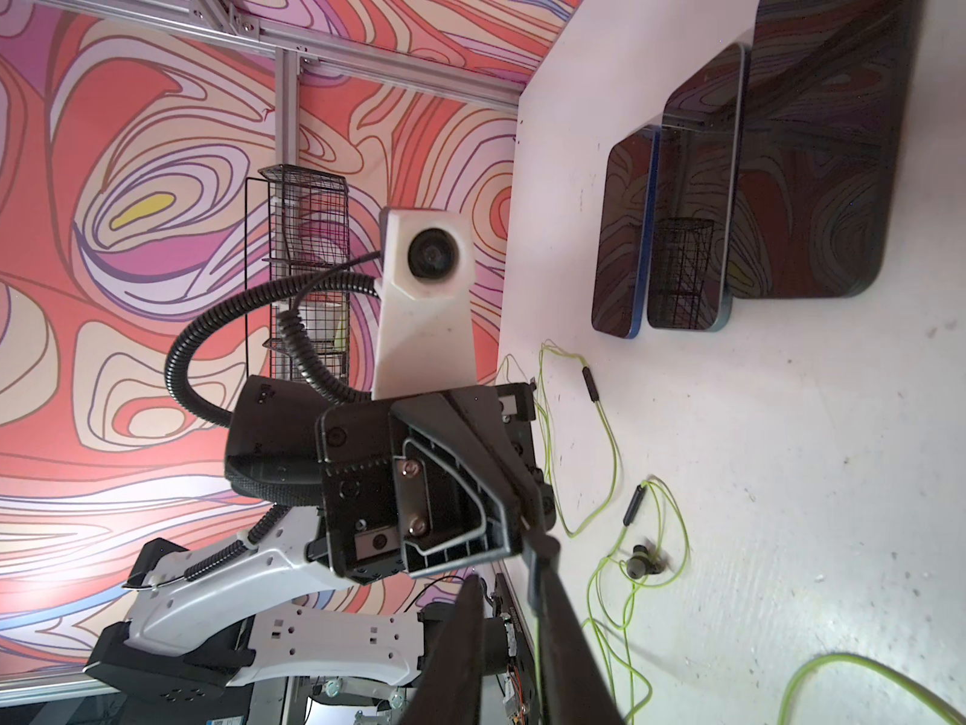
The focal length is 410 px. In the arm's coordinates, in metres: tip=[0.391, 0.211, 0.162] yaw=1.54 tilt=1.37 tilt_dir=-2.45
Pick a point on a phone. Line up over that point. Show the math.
Phone: at (626, 207)
Going straight down, the gripper lands at: (943, 577)
Offset right in the picture ≈ -0.130 m
Offset up in the picture ≈ 0.244 m
Picture right, in the arm's axes = (cos(yaw), sin(yaw)) = (cos(1.54), sin(1.54)) = (0.031, 1.000)
Picture up, in the arm's axes = (-sin(yaw), cos(yaw)) = (-1.000, 0.031)
Move = offset right * picture right + offset up * picture up = -0.130 * (0.031, 1.000) + 0.244 * (-1.000, 0.031) = (-0.248, -0.122) m
Target = tip + move = (0.391, 0.211) + (-0.248, -0.122) = (0.143, 0.089) m
Length of the move = sqrt((-0.248)^2 + (-0.122)^2) = 0.276 m
Lined up already (within 0.02 m)? 0.276 >= 0.02, so no
